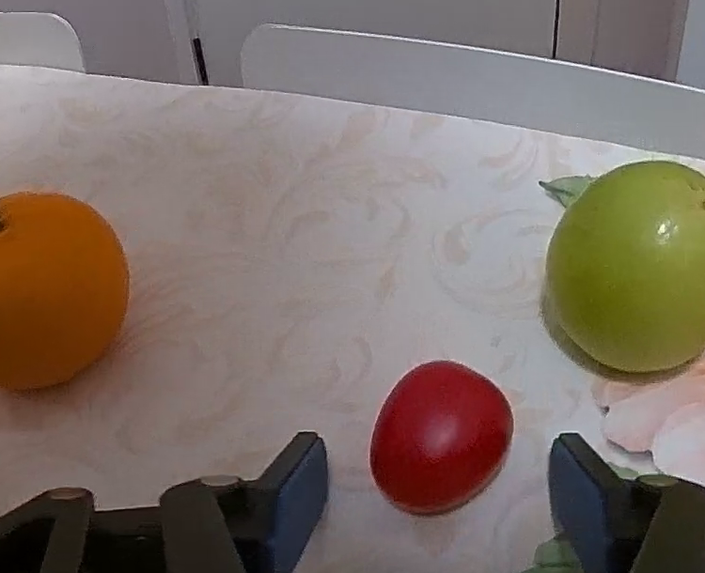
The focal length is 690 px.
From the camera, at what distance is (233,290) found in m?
0.22

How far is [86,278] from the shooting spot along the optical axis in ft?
0.58

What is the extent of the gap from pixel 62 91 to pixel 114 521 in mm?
295

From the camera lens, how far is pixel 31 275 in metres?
0.17

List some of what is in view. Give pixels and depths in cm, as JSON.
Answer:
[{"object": "red tomato", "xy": [441, 436], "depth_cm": 14.7}]

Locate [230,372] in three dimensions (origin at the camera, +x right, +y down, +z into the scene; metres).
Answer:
(-0.034, 0.024, 0.194)

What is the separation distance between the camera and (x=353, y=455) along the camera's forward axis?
171 millimetres

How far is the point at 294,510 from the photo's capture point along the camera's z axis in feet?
0.37

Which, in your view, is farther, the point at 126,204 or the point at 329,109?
the point at 329,109

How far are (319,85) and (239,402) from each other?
150mm

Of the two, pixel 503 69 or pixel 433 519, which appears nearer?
pixel 433 519

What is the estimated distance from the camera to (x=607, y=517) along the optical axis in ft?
0.31

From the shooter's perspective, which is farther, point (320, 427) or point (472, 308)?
point (472, 308)

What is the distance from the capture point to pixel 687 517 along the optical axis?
3.15 inches

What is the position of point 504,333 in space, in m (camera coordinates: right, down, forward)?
(0.043, 0.013, 0.194)

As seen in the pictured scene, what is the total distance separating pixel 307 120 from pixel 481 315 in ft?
0.40

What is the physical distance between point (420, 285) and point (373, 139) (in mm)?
79

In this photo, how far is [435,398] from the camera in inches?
5.97
